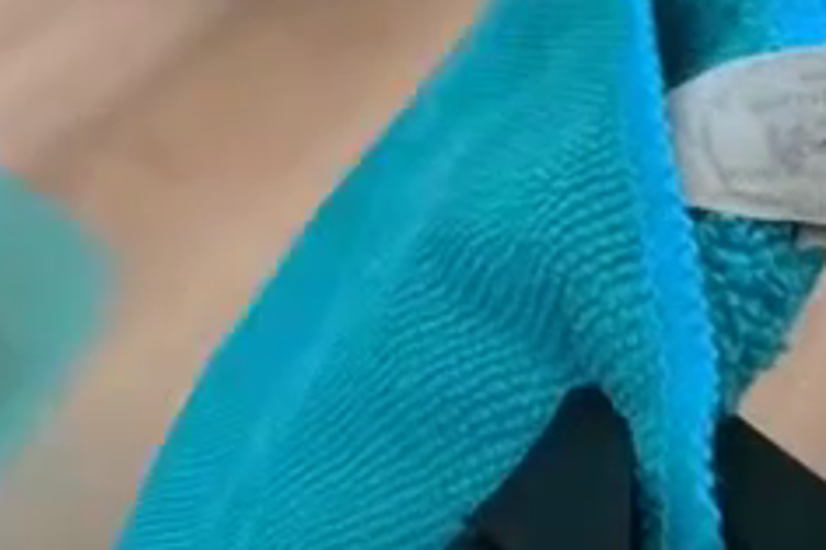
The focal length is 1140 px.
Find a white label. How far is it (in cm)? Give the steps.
Location: (792, 145)
Opposite edges: (770, 55), (798, 228)
Apparent span = sqrt((798 - 770)**2 + (228 - 55)**2) = 175 px
Real span ~ 1.7 cm
Depth = focal length * real span / apparent span = 1140 * 1.7 / 175 = 11.1 cm
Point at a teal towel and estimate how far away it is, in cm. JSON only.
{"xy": [617, 394], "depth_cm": 9.7}
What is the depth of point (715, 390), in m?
0.10
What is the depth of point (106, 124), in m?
0.35
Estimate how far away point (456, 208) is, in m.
0.11
